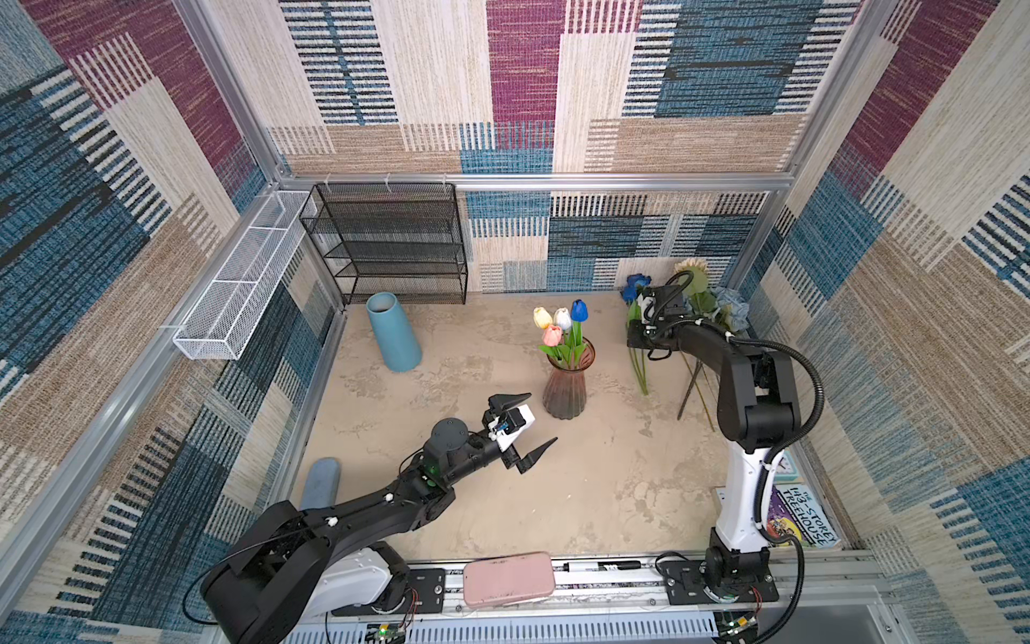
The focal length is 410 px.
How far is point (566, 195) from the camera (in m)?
1.034
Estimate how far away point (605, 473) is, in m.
0.894
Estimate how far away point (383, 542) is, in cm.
68.6
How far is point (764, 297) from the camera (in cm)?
112.3
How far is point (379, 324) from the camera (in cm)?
94.5
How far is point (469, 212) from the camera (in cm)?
106.6
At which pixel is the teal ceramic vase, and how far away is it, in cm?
(401, 351), 100.6 cm
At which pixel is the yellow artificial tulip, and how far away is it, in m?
(539, 315), 0.769 m
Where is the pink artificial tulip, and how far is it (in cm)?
(552, 335), 74.2 cm
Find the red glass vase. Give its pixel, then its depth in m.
(564, 394), 1.020 m
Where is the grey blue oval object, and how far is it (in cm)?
(321, 486), 83.8 cm
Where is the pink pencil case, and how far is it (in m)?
(500, 580), 0.744 m
